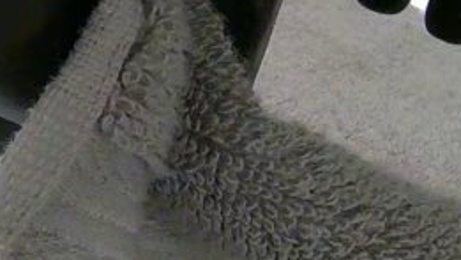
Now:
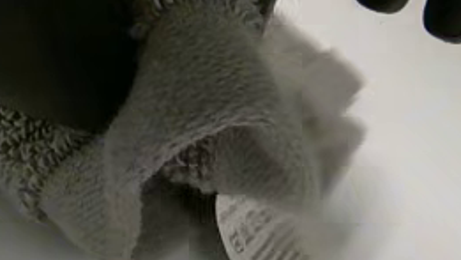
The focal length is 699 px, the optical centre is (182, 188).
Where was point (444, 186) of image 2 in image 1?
out of view
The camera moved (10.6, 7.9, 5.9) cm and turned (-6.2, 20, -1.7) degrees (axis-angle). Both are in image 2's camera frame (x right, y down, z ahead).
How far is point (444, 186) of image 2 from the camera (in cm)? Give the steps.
Same point in image 1: out of view, so can't triangulate
Estimated depth ≈ 41.3 cm
